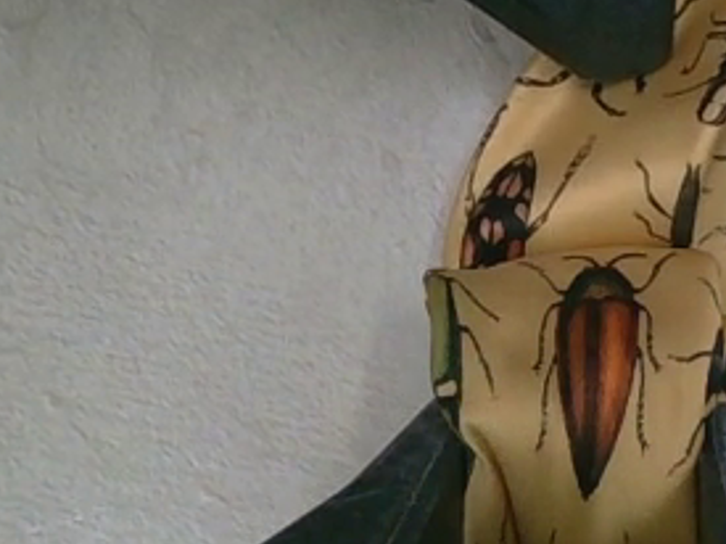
depth from camera for the spot at (x=228, y=331)
[millimeters] Tell me briefly.
Approximately 166 mm.

How far is the spot at (x=656, y=231) from the spot at (x=228, y=331) in millimeters? Tell me briefly.
61 mm or so.

Depth difference? the spot at (x=80, y=30) vs. the spot at (x=656, y=231). [millimeters] Answer in a sentence.
The spot at (x=80, y=30) is 32 mm farther back.

Say how far the spot at (x=80, y=30) is from the spot at (x=22, y=238). [millimeters] Tell me briefly.
Approximately 30 mm.

depth from camera for the spot at (x=25, y=540)
[millimeters] Answer in a sentence.
That's 169 mm.

distance camera the spot at (x=241, y=125)
[millimeters] Answer in a sentence.
It's about 167 mm away.

